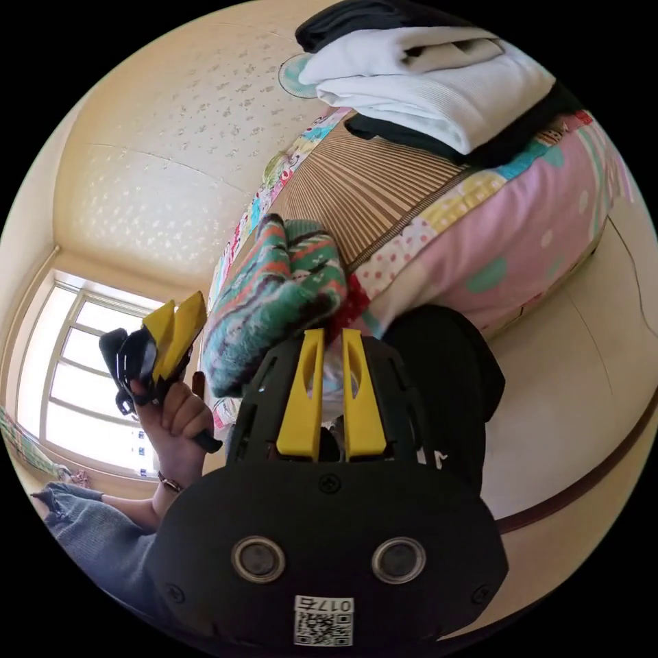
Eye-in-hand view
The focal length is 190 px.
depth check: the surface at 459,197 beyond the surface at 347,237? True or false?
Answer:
false
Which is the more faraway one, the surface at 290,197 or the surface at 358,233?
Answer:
the surface at 290,197
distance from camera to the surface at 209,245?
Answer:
1657 mm
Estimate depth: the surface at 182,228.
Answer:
1400 mm
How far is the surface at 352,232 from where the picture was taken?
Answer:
308 mm
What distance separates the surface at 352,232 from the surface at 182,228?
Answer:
2033 mm
